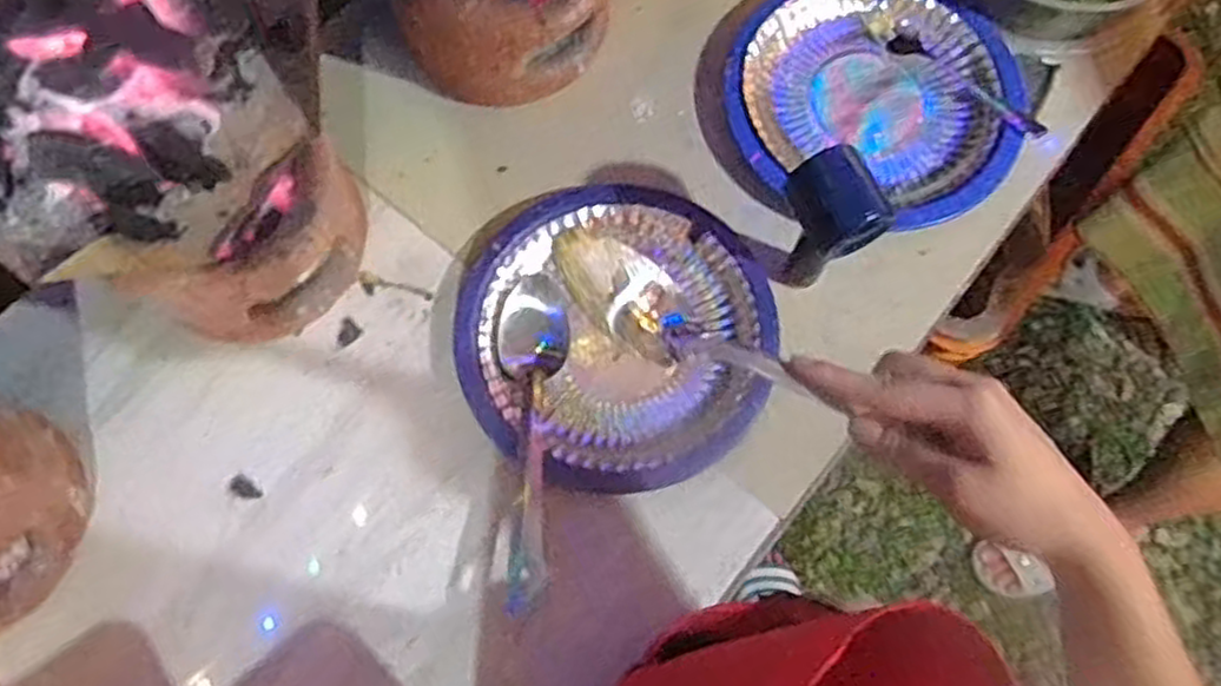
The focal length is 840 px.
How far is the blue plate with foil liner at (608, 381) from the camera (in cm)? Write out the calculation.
Edges: (451, 337), (779, 337)
Real span parallel to the image plane ≈ 26.9 cm
Apparent span = 779 - 451 = 328 px
Depth = focal length × real span / apparent span = 840 × 26.9 / 328 = 68.9 cm
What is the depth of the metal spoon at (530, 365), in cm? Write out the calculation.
Edges: (532, 274), (532, 605)
Real span parallel to the image plane ≈ 25.7 cm
Apparent span = 605 - 274 = 331 px
Depth = focal length × real span / apparent span = 840 × 25.7 / 331 = 65.2 cm
